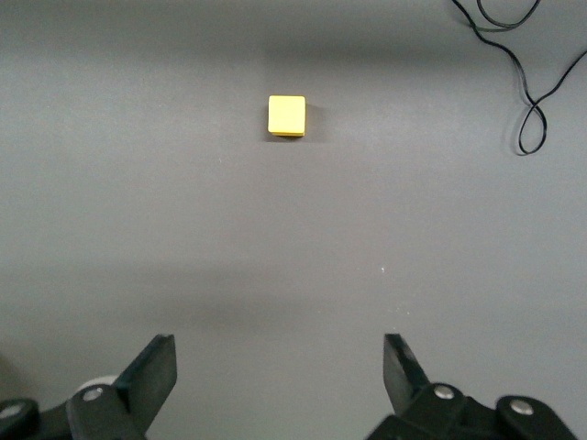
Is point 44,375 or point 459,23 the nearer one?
point 459,23

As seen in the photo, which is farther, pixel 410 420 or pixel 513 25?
pixel 513 25

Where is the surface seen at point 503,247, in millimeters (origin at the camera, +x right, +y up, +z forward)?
(325, -40, 551)

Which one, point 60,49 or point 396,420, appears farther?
point 60,49

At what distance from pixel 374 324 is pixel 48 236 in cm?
56.0

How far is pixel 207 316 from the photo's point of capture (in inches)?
23.31

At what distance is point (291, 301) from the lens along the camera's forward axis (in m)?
0.581

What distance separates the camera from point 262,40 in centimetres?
52.5

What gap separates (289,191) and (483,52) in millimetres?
349

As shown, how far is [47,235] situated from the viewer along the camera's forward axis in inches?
23.04

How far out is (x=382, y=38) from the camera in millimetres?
517

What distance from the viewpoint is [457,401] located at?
0.099m

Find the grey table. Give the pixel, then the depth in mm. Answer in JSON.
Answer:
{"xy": [138, 202], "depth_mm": 569}

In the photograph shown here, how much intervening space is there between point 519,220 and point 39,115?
770 mm

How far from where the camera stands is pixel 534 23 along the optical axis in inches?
19.83

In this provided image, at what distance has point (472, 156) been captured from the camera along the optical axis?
534 mm

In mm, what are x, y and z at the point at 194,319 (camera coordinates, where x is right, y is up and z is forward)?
(-169, -165, 594)

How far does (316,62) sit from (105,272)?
48.0 cm
